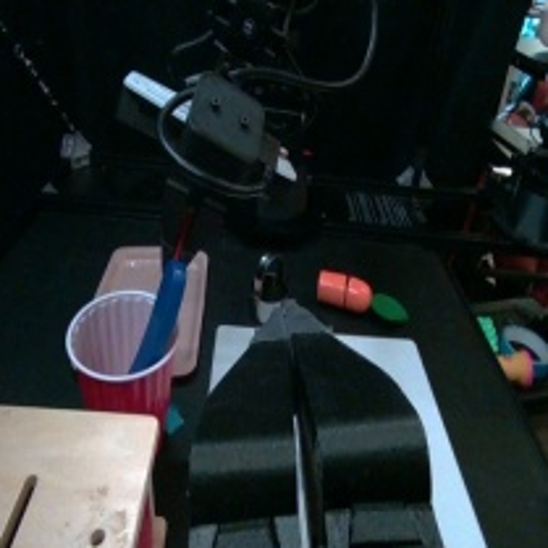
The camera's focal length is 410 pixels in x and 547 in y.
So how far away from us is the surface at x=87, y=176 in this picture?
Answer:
91.1 cm
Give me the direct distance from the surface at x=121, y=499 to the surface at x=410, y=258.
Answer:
61.2 cm
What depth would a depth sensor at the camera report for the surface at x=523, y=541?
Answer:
40.4 cm
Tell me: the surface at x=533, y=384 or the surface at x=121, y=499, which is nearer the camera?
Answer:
the surface at x=121, y=499
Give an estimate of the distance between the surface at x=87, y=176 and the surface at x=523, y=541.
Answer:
91.9 cm
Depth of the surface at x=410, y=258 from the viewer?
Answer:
75.1 cm
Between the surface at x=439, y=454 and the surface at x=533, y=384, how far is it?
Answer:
50.6 cm
